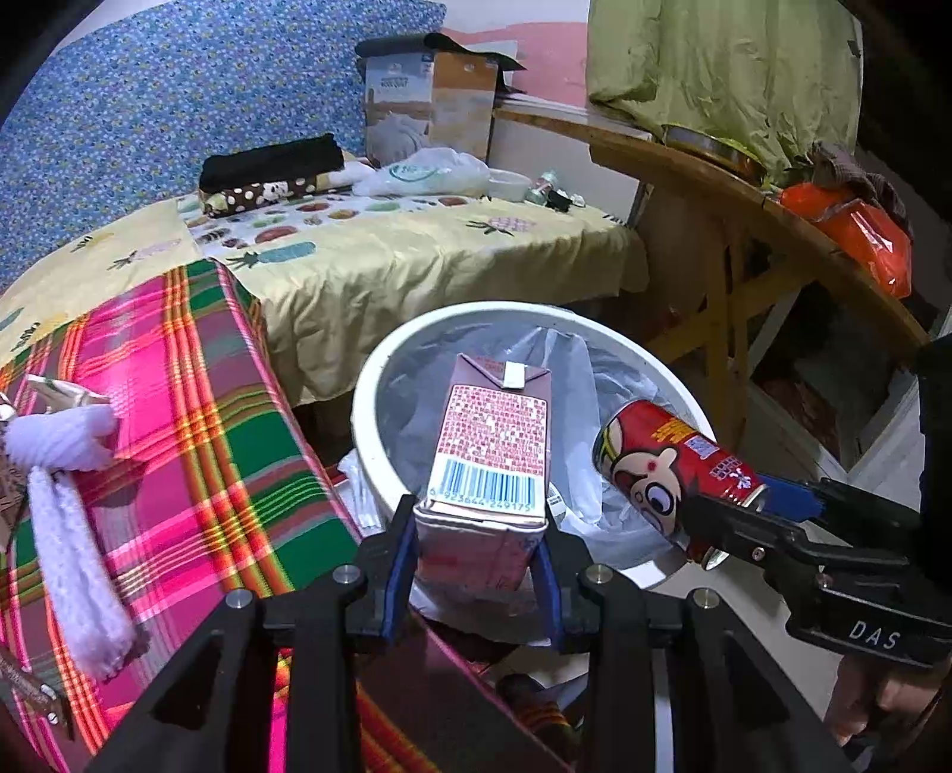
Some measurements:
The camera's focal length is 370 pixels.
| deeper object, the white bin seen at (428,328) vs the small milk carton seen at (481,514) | The white bin |
